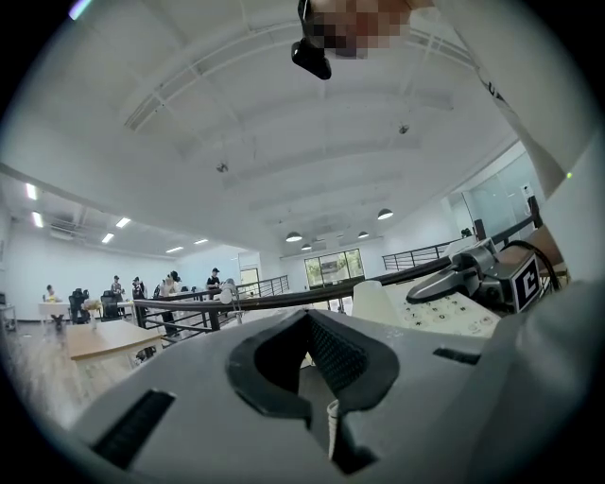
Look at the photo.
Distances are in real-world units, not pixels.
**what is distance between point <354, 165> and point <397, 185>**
7.3 feet

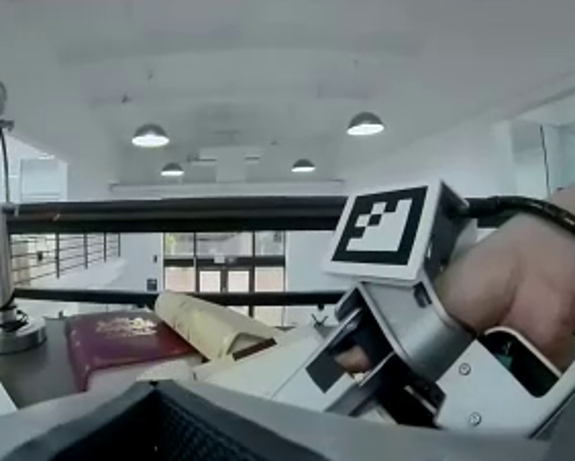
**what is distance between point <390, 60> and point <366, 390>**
17.8 feet

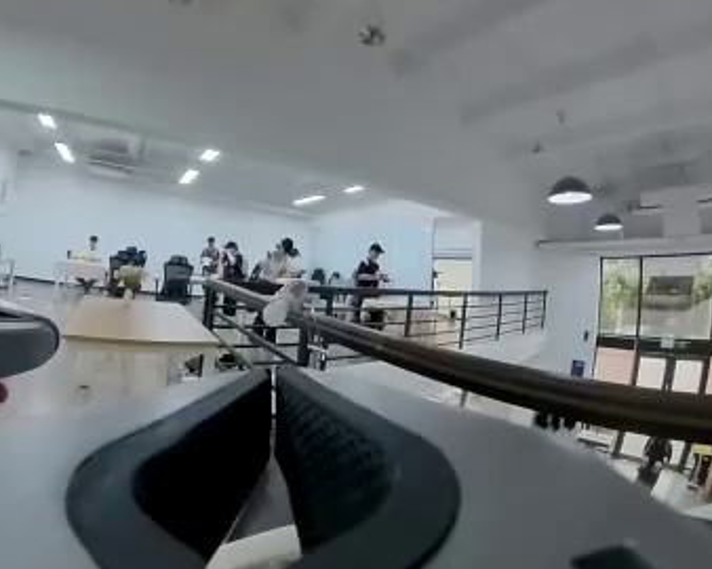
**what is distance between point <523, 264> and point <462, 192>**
7.8 feet

